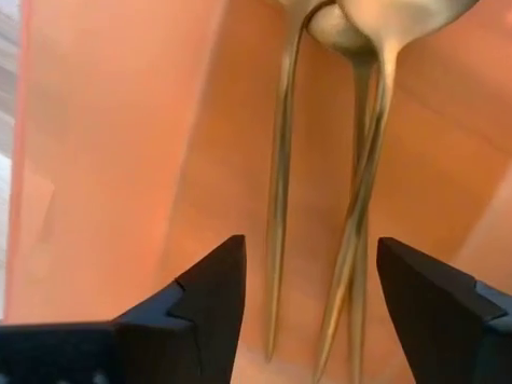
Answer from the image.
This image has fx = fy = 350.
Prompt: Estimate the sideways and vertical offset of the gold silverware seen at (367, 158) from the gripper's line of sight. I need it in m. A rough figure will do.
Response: right by 0.02 m, then up by 0.02 m

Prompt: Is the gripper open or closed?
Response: It is open.

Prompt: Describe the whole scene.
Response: A black two-fingered gripper is held open over an orange surface that looks like the inside of a bin or tray. Three gold-coloured utensils with slim, tapering handles lie on it, two of them crossing each other. A strip of something pale shows along the left edge.

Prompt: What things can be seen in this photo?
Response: Gold-coloured utensils, an orange bin or tray, and black gripper fingers.

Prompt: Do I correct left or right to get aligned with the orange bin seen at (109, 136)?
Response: left

